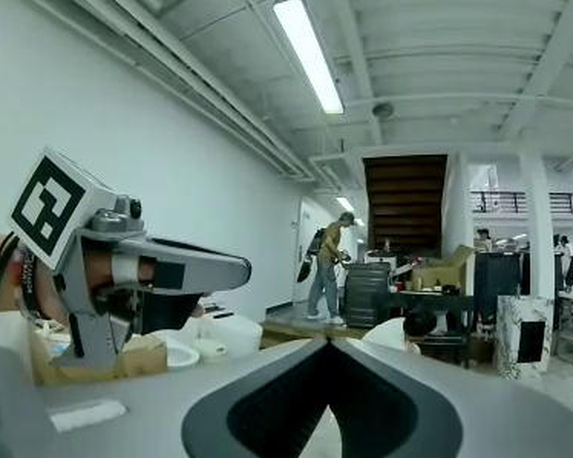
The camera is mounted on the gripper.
[request] Range to pixel column 532, row 86?
[reply] About 1.16 m from the camera.
[request] i need the depth for pixel column 484, row 150
[reply] Roughly 2.17 m from the viewpoint.
[request] Quick check: how far is pixel column 337, row 206 from pixel column 239, row 346?
[reply] approx 3.47 m
[request] How far does pixel column 239, row 346 lie from the point of view of this shot?
[reply] Around 2.00 m.
[request] the depth at pixel column 285, row 241?
[reply] Close to 3.83 m.
[request] From the camera, how far is pixel column 431, row 195?
[reply] Depth: 3.20 m.
[request] How far back from the lens is pixel column 337, row 206?
[reply] Pixel column 337, row 206 sits about 4.72 m away.
[request] Measure the straight-line distance from pixel column 417, row 55 to pixel column 484, row 150.
[reply] About 1.65 m, straight-line.
